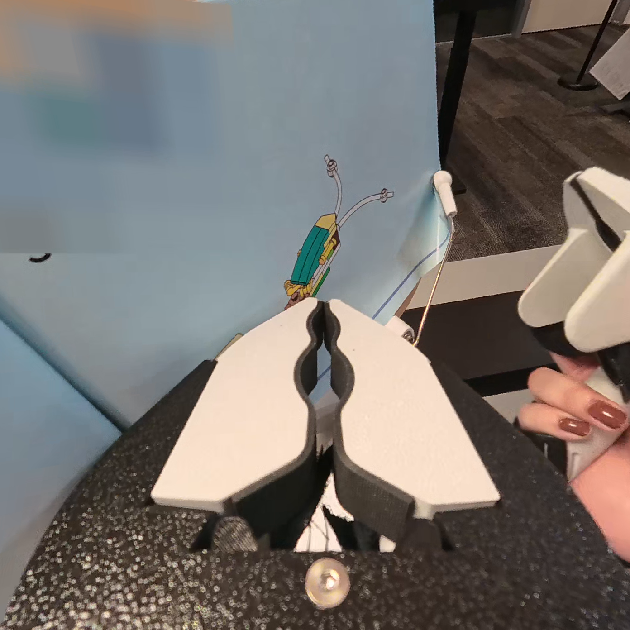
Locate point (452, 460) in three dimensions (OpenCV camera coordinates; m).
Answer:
(0.027, 0.028, 0.069)

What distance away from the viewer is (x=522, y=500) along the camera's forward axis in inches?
2.42

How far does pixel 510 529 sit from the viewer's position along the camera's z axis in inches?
2.26

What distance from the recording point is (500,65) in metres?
2.865

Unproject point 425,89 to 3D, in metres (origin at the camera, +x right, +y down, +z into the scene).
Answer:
(0.049, -0.100, 0.166)

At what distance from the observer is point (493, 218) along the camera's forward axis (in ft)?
5.436

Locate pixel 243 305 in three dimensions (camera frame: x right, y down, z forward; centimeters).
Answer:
(-2.2, -0.3, 11.2)

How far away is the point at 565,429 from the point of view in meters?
0.174

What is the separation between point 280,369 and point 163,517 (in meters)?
0.042

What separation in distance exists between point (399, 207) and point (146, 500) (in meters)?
0.150

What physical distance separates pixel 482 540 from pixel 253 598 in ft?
0.118

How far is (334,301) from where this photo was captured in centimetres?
12.1

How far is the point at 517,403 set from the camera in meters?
0.320

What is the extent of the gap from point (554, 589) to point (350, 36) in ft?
0.497

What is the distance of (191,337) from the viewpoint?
10.1 cm

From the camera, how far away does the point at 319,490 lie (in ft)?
0.914
